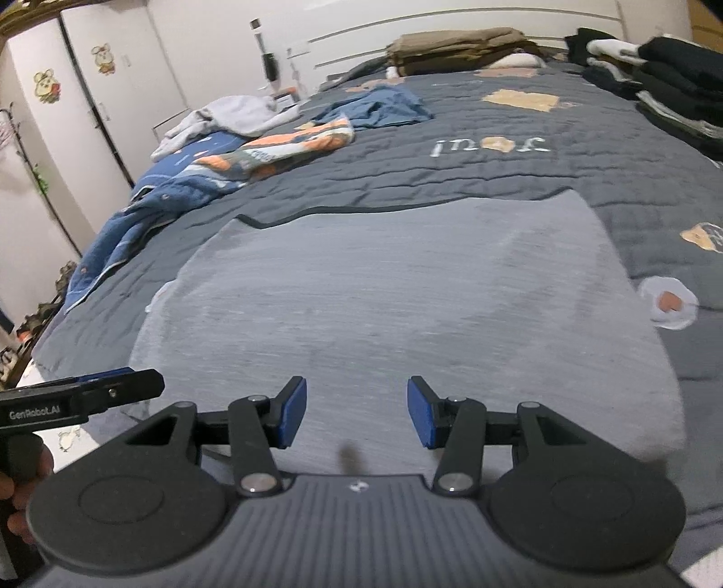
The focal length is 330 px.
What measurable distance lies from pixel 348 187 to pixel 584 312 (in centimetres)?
37.9

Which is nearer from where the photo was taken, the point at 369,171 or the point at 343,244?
the point at 343,244

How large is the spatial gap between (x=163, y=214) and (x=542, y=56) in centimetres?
165.1

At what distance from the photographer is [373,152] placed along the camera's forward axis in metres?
0.575

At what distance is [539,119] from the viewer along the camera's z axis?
1.809 feet

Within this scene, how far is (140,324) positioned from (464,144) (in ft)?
1.852

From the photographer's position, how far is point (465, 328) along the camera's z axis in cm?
20.3

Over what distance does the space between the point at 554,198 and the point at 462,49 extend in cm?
126.2

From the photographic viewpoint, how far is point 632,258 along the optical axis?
0.804ft

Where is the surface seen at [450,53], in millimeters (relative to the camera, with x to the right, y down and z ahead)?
(394, -1062, 1095)

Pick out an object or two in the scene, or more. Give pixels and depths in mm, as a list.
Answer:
- light grey garment (398, 308): 235 mm
- white garment (225, 117): 1047 mm
- dark grey quilt (497, 176): 407 mm

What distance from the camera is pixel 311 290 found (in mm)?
276

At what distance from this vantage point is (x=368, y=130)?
681 mm

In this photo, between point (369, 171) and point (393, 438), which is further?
point (369, 171)

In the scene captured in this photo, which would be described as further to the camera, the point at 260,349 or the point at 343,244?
the point at 343,244

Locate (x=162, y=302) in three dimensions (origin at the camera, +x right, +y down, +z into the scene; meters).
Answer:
(-0.203, -0.001, 0.310)

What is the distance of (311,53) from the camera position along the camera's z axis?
5.058ft

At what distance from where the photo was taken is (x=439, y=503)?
5.0cm
